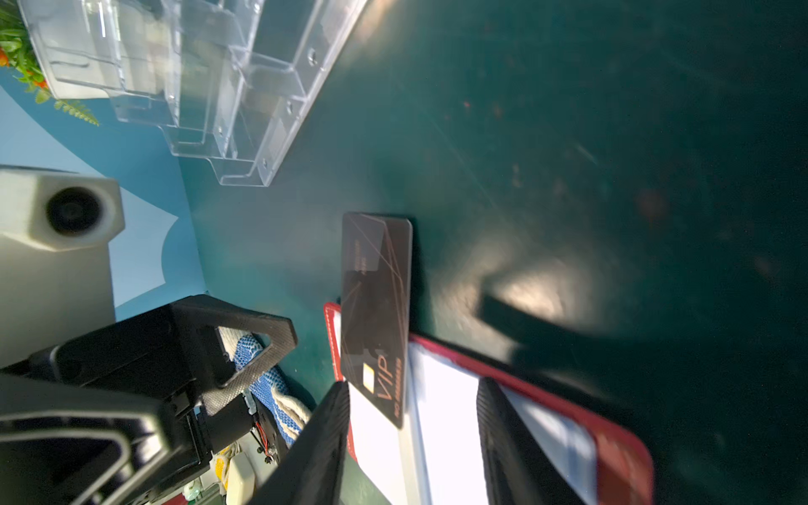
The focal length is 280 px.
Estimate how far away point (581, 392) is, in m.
0.08
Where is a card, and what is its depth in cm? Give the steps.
Position in the image: (377, 237)
Edge pixels: (372, 404), (377, 216)
Span in the image = sqrt((377 - 372)^2 + (404 - 216)^2) = 188 px
Physical span: about 9.1 cm
Depth = focal length * physical span / span in the image = 280 * 9.1 / 188 = 13.6 cm
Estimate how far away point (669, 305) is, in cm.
6.3
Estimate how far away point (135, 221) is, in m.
0.50
